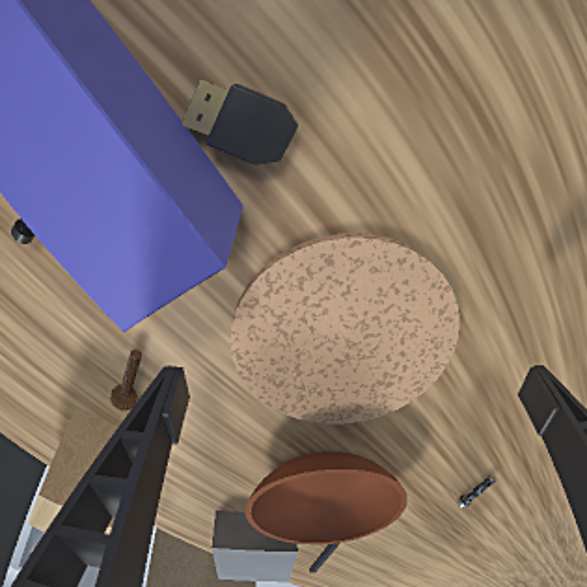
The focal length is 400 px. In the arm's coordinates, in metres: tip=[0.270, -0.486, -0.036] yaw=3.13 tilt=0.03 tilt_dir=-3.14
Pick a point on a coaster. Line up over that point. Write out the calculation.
Coaster: pixel (345, 328)
Where the gripper would land: (353, 322)
Gap right in the image ≈ -0.002 m
Gap up in the image ≈ -0.003 m
Image right, in the arm's axes = (cos(yaw), sin(yaw)) = (cos(3.13), sin(3.13)) = (-1.000, 0.012)
Image up, in the arm's axes = (-sin(yaw), cos(yaw)) = (-0.012, -1.000)
Move = gap right · image right + gap up · image up = -0.002 · (-1.000, 0.012) + (-0.003) · (-0.012, -1.000) = (0.002, 0.003) m
Goal = tip + move = (0.270, -0.486) + (0.002, 0.003) = (0.272, -0.483) m
Distance to move = √(0.002² + 0.003²) = 0.004 m
Lined up before moving (within 0.02 m)? 0.004 < 0.02, so yes
